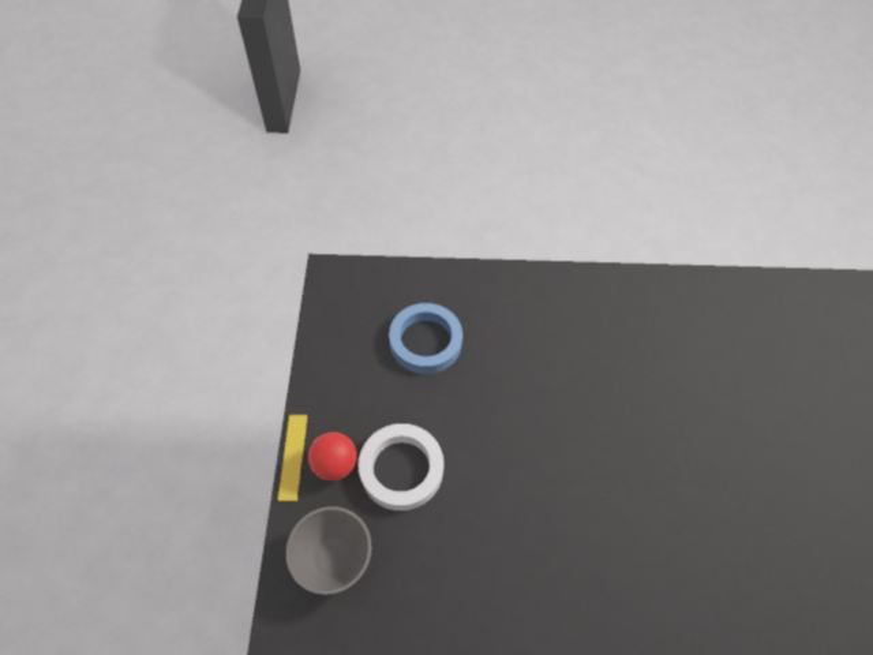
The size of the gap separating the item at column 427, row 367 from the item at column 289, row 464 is 15.0 centimeters.
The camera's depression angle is 58°.
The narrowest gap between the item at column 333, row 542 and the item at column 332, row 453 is 4.3 centimeters.
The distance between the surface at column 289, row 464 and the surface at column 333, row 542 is 11.9 centimeters.
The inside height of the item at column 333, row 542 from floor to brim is 4.3 centimeters.
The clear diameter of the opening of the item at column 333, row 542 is 9.2 centimeters.
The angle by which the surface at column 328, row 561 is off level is 0°.
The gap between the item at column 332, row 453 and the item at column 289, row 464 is 2.1 centimeters.
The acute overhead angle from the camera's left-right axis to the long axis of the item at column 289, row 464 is 89°.
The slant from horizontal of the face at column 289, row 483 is 1°.
